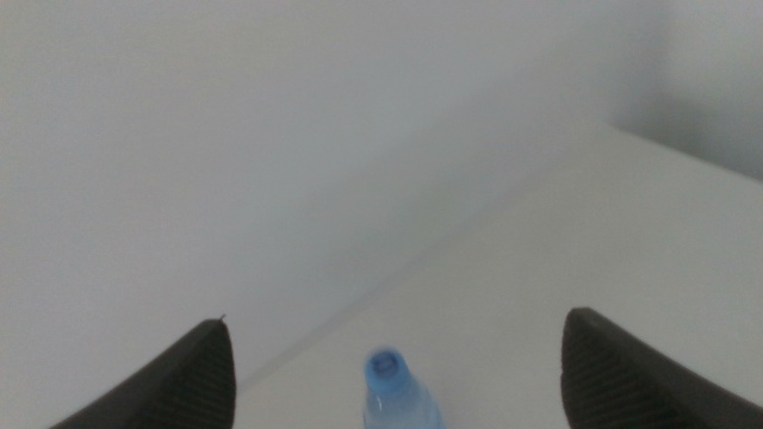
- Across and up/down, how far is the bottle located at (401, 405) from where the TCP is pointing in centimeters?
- 1 cm right, 22 cm down
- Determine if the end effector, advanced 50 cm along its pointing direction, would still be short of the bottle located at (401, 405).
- no
